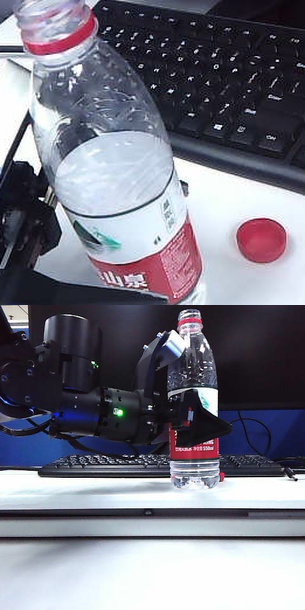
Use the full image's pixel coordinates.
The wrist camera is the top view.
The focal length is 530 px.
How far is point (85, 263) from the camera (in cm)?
40.5
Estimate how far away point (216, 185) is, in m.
0.42
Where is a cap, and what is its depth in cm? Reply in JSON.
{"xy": [262, 241], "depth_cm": 36.4}
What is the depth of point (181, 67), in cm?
49.0
